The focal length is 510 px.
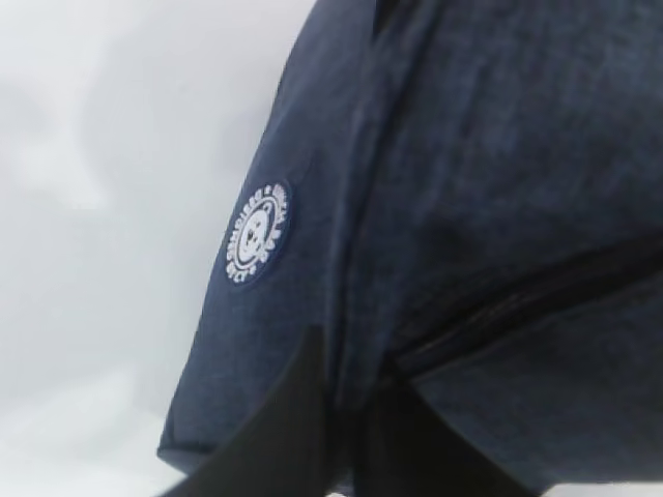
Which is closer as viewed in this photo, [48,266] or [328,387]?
[328,387]

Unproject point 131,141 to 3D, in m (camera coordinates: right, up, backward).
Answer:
(-0.094, 0.042, -0.240)

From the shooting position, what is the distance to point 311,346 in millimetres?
106

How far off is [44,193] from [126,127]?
4.7cm

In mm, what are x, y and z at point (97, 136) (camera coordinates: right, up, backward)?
(-109, 45, -239)

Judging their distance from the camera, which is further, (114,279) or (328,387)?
(114,279)

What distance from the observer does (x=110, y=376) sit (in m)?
0.200

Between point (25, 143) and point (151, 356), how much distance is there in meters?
0.115

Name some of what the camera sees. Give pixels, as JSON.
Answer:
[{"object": "white round logo", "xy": [257, 233]}]

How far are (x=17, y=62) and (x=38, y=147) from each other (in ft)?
0.168

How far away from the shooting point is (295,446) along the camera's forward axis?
0.236 ft

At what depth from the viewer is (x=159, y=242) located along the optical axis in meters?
0.223

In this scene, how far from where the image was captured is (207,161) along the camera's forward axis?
24.1 centimetres

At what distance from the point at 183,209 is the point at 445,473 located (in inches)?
7.40

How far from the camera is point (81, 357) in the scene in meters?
0.201

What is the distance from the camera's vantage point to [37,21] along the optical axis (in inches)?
10.32

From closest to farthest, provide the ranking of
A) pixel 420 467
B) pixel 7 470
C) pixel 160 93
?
pixel 420 467 < pixel 7 470 < pixel 160 93

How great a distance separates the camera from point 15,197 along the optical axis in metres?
0.221
